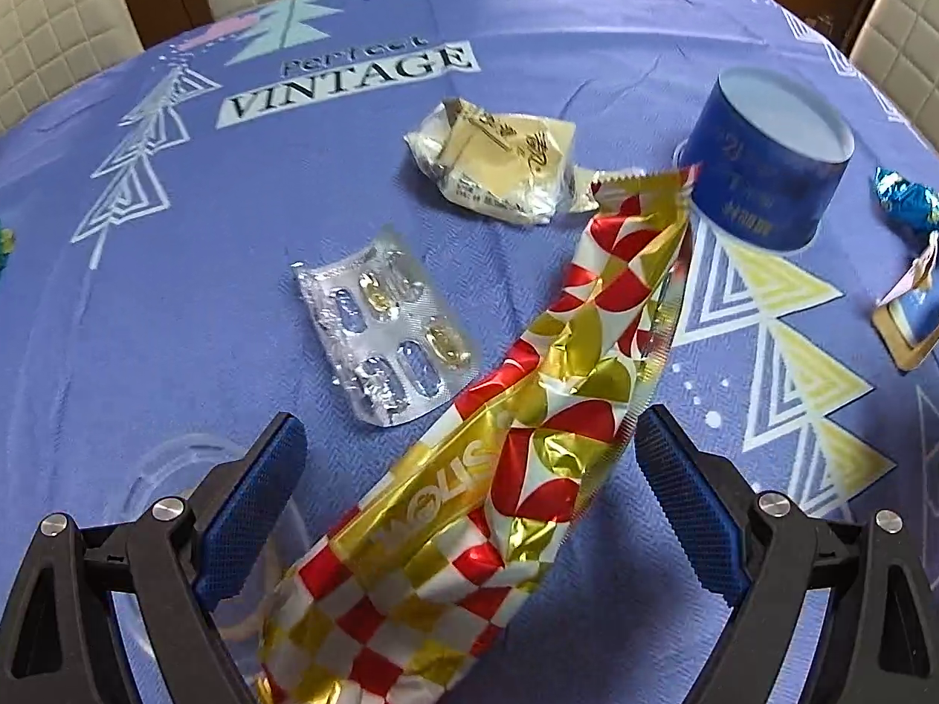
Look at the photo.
How far apart are the blister pack near column 386, row 337 and the long red-and-gold wrapper near column 492, row 452 in real space, point to point?
61 mm
How far apart are the cream wrapper near column 500, row 158 and the blue tin near column 764, row 166 in real space, point to point?
108 mm
the blister pack, width
47 mm
Which of the two, the cream wrapper near column 500, row 158 or the blister pack, is further from the camera?
The cream wrapper
